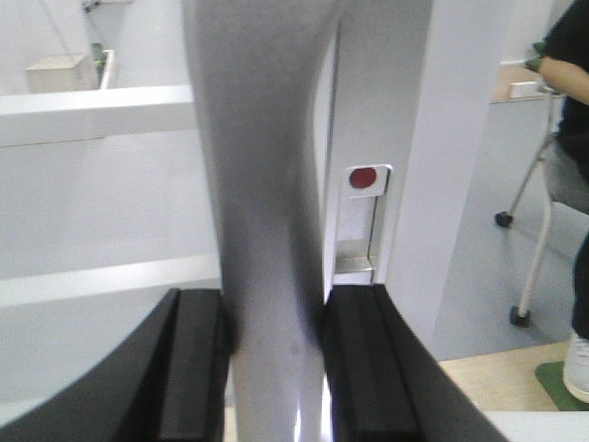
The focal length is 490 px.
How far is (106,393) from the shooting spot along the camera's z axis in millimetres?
75

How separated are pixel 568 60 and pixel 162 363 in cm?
134.6

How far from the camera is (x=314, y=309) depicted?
10.7 centimetres

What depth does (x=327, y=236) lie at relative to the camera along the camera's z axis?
280mm

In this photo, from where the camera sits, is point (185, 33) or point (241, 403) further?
point (241, 403)

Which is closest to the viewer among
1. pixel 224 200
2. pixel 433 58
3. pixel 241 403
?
pixel 224 200

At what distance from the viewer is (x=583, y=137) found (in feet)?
3.816

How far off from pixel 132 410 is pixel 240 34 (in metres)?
0.057

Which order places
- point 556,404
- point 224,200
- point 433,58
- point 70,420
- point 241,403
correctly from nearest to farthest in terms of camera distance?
point 70,420, point 224,200, point 241,403, point 433,58, point 556,404

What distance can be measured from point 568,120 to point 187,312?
137.0cm

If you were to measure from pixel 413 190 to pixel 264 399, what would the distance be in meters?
0.187

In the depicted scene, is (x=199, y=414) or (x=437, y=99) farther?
(x=437, y=99)

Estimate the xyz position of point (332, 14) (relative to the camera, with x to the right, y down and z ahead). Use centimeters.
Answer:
(0.6, -3.1, 7.2)

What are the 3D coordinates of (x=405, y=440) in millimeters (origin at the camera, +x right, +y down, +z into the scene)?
(16, 31, 72)

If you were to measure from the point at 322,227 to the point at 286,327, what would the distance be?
0.173 metres

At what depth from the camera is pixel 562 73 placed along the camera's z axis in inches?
46.68

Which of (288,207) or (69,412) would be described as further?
(288,207)

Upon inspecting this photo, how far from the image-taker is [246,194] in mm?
89

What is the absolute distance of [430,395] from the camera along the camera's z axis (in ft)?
0.257

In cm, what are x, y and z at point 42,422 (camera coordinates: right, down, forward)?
(-3.4, 2.7, 6.7)

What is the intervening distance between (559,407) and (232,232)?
1278 mm

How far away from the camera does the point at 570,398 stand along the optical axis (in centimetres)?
115.3

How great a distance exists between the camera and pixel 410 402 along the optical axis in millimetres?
77
